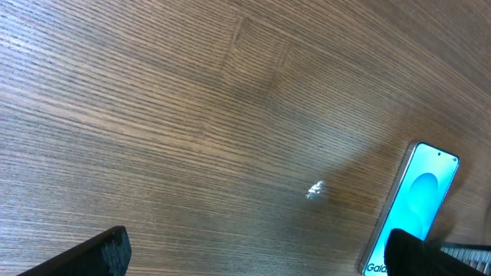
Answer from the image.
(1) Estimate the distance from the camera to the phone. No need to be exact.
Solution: approx. 26 centimetres
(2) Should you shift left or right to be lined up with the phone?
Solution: right
